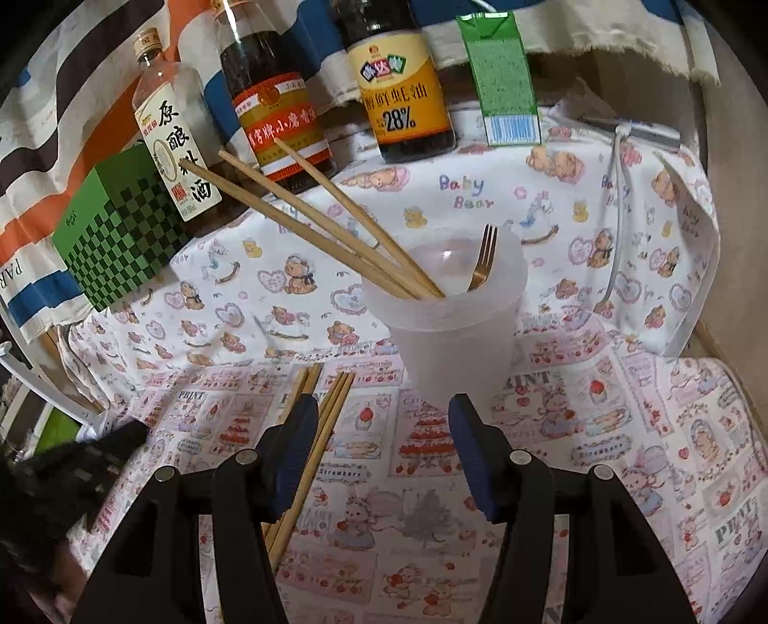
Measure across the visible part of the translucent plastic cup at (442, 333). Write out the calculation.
Physical size: about 12.9 cm
Edges: (440, 408), (446, 228)
Size in pixels = sqrt((446 - 440)^2 + (408 - 228)^2) = 180 px
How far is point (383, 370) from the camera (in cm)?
25.1
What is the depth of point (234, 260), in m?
0.232
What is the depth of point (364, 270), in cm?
16.2
